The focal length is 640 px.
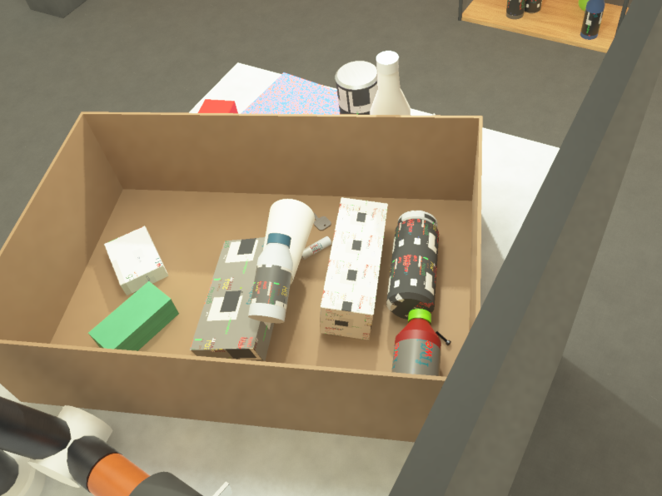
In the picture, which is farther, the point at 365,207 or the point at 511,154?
the point at 511,154

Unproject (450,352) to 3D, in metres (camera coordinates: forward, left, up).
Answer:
(0.841, -0.158, -0.137)

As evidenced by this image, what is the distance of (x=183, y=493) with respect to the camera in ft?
2.172

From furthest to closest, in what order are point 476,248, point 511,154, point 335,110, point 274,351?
point 335,110 > point 511,154 > point 274,351 > point 476,248

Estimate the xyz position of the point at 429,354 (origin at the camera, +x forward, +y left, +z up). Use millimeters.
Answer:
(783, -120, -130)

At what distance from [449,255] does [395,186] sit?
0.143 metres

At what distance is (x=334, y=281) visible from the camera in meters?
0.842

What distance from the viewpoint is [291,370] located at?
2.203 feet

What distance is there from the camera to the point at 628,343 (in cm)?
151.3

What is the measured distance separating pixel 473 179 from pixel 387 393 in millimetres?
413

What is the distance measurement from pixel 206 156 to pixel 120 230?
19.2 cm

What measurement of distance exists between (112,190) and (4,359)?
1.266 ft

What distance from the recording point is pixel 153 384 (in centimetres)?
75.5

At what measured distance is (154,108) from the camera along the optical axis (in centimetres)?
228.3

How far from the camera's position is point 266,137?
95.9 centimetres

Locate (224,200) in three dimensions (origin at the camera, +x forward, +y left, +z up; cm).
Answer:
(106.3, 17.7, 8.0)

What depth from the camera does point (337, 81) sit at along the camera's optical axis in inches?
41.56

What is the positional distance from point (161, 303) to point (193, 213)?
20.6 centimetres

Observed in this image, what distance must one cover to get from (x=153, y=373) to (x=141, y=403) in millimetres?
103

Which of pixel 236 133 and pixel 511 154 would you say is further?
pixel 511 154

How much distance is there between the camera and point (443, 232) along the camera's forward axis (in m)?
0.967

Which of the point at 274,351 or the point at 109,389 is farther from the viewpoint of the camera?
the point at 274,351

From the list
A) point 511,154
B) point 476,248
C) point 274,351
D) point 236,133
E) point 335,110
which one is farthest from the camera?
point 335,110
